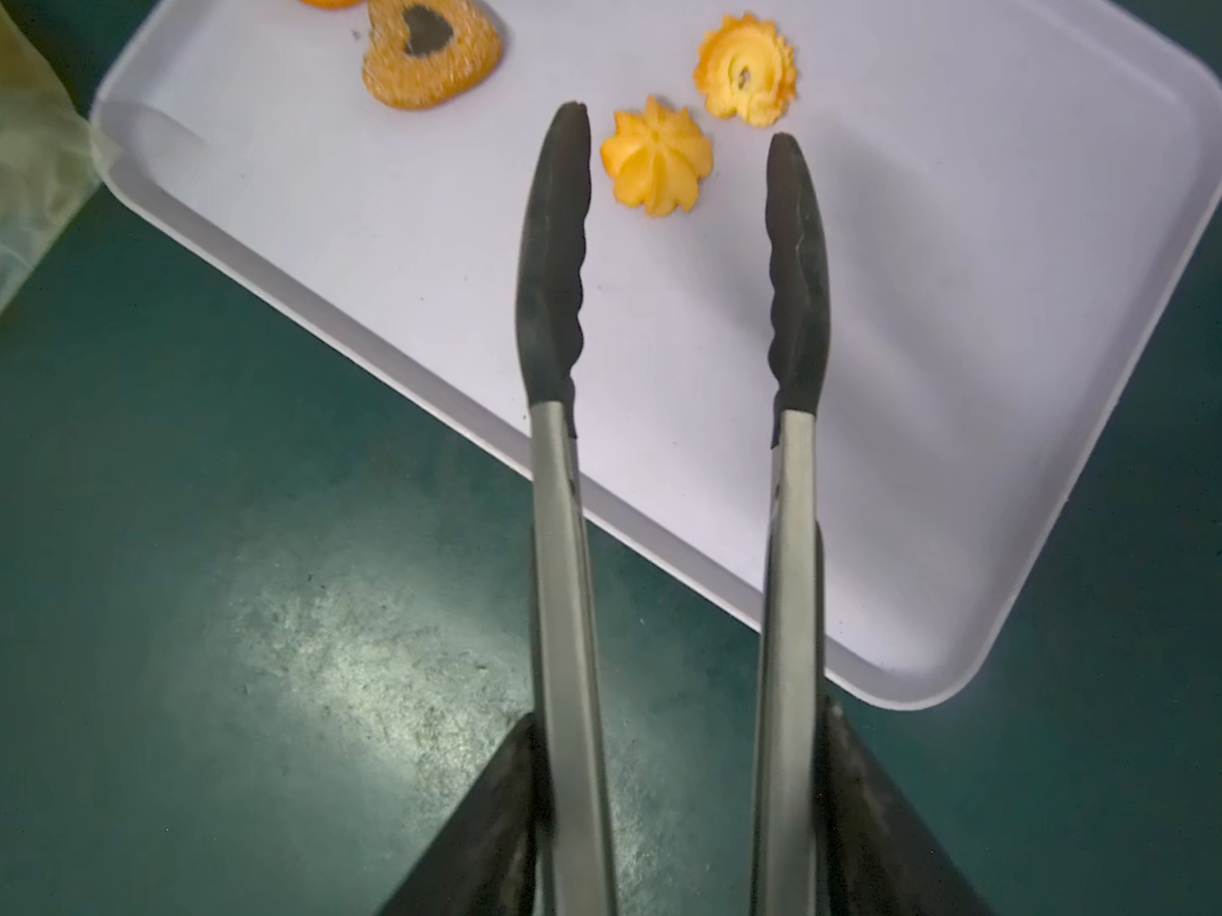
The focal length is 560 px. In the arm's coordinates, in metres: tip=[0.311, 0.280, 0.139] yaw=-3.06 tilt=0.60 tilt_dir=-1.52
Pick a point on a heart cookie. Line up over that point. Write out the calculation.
Heart cookie: pixel (431, 53)
Going straight down, the gripper lands at: (670, 619)
Error right in the image ≈ -0.101 m
Error up in the image ≈ 0.210 m
Image right, in the arm's axes = (cos(yaw), sin(yaw)) = (cos(-3.06), sin(-3.06)) = (-0.997, -0.082)
Image up, in the arm's axes = (-sin(yaw), cos(yaw)) = (0.082, -0.997)
Move = error right × image right + error up × image up = -0.101 × (-0.997, -0.082) + 0.210 × (0.082, -0.997) = (0.118, -0.201) m
Goal = tip + move = (0.311, 0.280) + (0.118, -0.201) = (0.429, 0.079) m
Distance to move = √(0.118² + (-0.201)²) = 0.233 m
Lined up before the move (within 0.02 m)? 0.233 ≥ 0.02, so no
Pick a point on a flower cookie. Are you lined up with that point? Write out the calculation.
Flower cookie: pixel (656, 162)
Going straight down, the gripper lands at: (670, 619)
Error right in the image ≈ -0.008 m
Error up in the image ≈ 0.165 m
Image right, in the arm's axes = (cos(yaw), sin(yaw)) = (cos(-3.06), sin(-3.06)) = (-0.997, -0.082)
Image up, in the arm's axes = (-sin(yaw), cos(yaw)) = (0.082, -0.997)
Move = error right × image right + error up × image up = -0.008 × (-0.997, -0.082) + 0.165 × (0.082, -0.997) = (0.022, -0.164) m
Goal = tip + move = (0.311, 0.280) + (0.022, -0.164) = (0.333, 0.116) m
Distance to move = √(0.022² + (-0.164)²) = 0.165 m
Lined up (within 0.02 m)? 0.165 ≥ 0.02, so no
